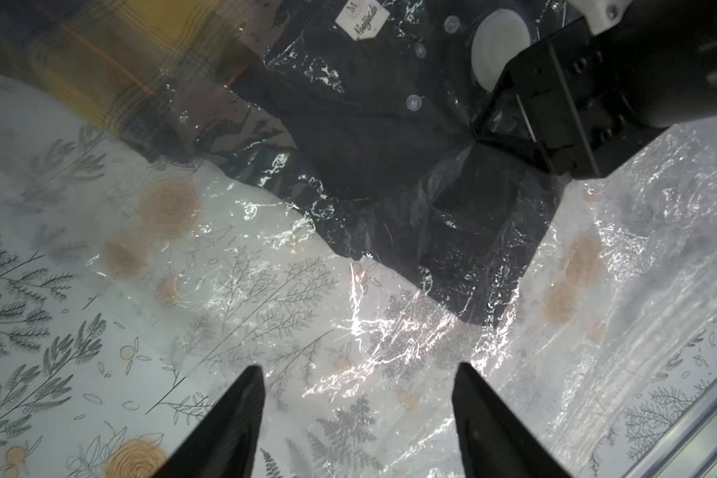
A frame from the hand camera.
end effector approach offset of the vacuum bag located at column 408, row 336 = 4.0 in
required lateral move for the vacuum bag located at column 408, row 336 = right
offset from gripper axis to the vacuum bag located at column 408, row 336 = 1.6 in to the right / 3.8 in down
